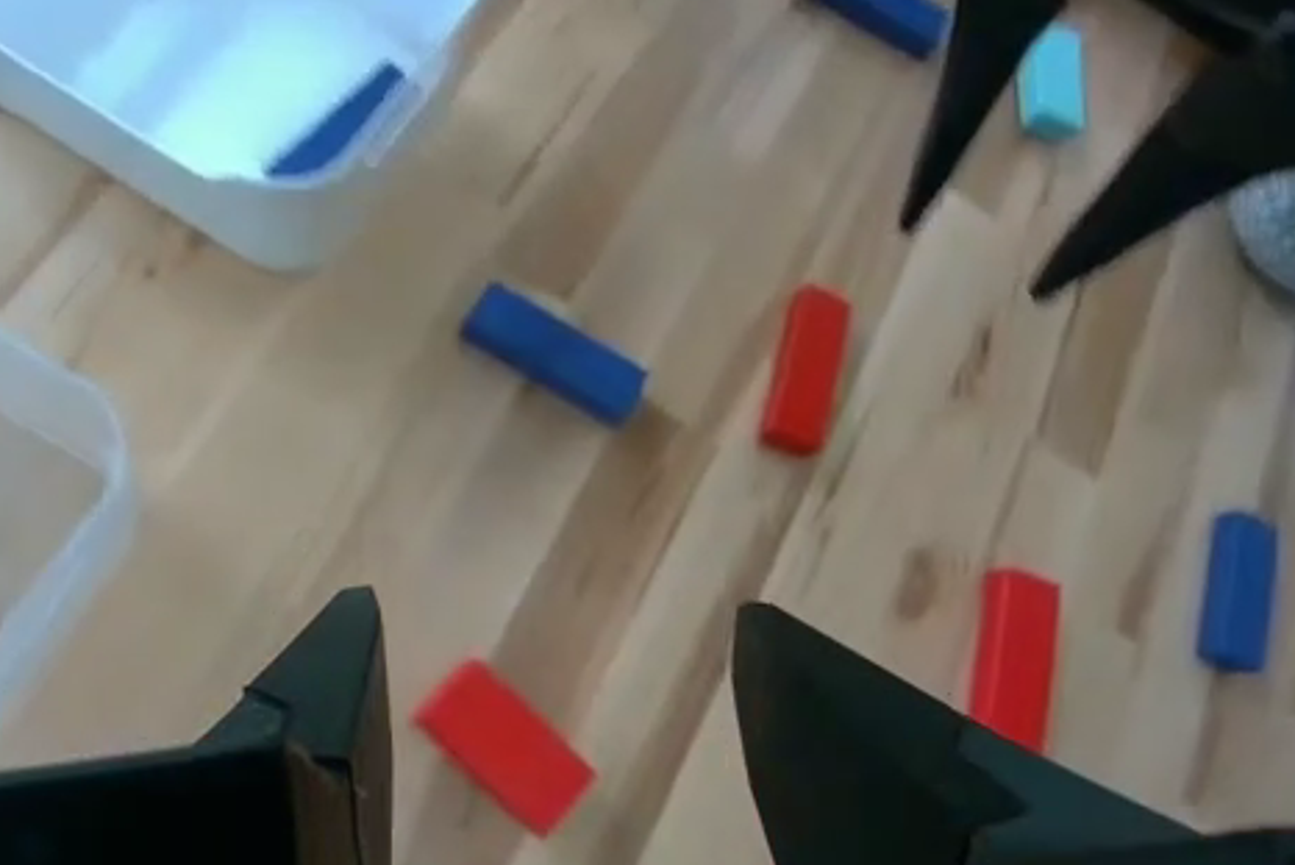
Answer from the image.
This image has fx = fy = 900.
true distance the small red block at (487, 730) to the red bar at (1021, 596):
10 inches
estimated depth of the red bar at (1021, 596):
15 inches
